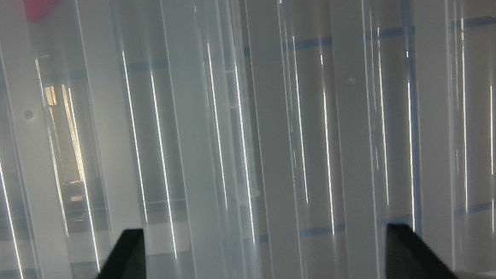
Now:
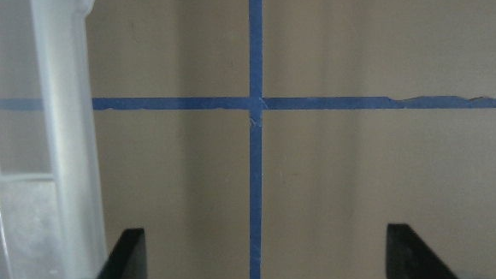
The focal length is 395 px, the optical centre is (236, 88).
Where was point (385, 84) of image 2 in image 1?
[486, 8]
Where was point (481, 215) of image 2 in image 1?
out of view
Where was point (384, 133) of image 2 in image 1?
[489, 41]
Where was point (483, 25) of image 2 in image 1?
out of view
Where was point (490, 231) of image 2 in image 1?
out of view
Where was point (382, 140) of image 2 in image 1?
[489, 46]
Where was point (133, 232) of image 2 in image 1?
on the gripper
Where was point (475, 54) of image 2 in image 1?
out of view
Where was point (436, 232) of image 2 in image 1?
out of view
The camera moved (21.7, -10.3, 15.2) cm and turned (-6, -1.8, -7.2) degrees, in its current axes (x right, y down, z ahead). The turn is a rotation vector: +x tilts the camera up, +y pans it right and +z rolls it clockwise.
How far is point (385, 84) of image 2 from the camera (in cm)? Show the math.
Same point in image 1: (486, 8)
Lens distortion: small
Without the rotation = (486, 8) rotated by (6, 1.8, 7.2) degrees = (521, -4)
Disparity in x = 521 - 385 = 136 px
Pixels from centre = 521 - 236 = 285 px
Depth = (focal length · move right - pixels from centre · move ahead) / disparity = (395 · 21.7 - 285 · 15.2) / 136 = (8571.5 - 4332) / 136 = 4239.5 / 136 = 31.2 cm
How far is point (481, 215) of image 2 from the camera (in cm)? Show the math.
Same point in image 1: out of view, so can't triangulate
Depth ≈ 33.2 cm
